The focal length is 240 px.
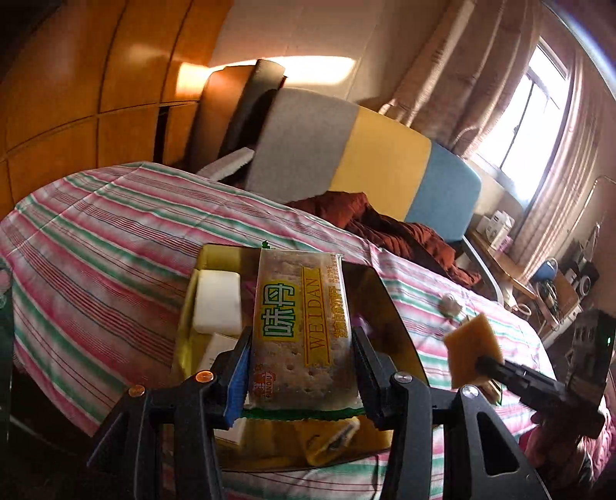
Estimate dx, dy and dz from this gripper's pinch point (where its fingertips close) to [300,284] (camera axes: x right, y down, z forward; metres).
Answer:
(-0.001, -0.026, 0.002)

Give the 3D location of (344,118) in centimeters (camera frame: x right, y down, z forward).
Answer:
(18.4, -66.6, 88.2)

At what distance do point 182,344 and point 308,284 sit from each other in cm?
16.7

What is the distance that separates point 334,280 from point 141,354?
23.2cm

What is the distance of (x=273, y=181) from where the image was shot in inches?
40.26

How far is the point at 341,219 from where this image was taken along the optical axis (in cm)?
66.0

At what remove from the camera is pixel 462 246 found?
104.2cm

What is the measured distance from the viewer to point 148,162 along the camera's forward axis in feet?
1.82

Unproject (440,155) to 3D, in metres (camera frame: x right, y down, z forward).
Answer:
(0.663, -0.545, 0.907)

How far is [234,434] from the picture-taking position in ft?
0.47

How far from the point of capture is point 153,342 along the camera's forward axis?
0.23 metres

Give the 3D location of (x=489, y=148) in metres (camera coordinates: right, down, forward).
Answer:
(1.246, -0.805, 1.052)

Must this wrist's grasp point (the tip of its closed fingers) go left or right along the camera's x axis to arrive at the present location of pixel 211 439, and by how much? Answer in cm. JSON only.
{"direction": "left", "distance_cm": 2.7}

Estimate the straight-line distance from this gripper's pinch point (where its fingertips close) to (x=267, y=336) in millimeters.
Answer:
27

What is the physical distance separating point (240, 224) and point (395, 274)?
1.132 ft

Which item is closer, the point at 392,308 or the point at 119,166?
the point at 392,308

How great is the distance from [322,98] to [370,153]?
33.6 cm

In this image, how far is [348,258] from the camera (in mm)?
481

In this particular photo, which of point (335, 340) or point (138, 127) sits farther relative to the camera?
point (138, 127)

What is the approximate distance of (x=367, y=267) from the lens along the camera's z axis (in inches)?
15.07

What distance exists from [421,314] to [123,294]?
20.20 inches

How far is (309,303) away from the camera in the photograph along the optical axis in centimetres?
12.4

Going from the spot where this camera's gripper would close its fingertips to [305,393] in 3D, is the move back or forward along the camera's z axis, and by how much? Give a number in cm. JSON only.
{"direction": "back", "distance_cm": 3.5}

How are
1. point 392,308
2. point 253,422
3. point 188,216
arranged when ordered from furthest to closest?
point 188,216 → point 392,308 → point 253,422

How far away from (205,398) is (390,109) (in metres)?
1.36

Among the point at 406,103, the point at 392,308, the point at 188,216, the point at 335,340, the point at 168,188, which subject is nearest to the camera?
the point at 335,340

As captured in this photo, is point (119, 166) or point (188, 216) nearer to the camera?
point (188, 216)
